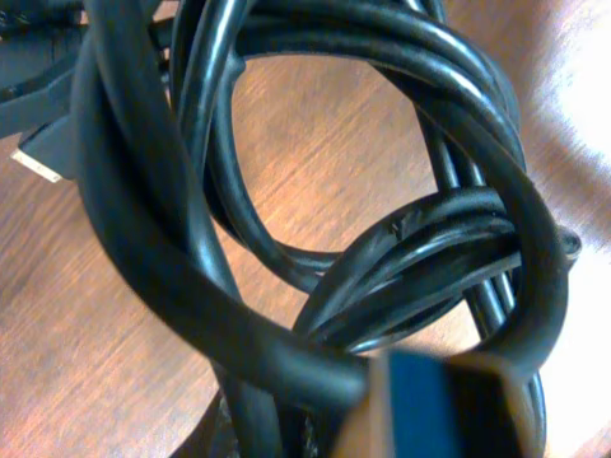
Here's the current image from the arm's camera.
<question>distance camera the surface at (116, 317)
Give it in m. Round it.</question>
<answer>0.23</answer>
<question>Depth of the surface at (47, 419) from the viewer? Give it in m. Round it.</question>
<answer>0.23</answer>
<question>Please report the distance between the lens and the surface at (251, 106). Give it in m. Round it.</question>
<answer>0.23</answer>
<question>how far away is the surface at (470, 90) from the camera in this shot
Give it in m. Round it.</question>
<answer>0.09</answer>
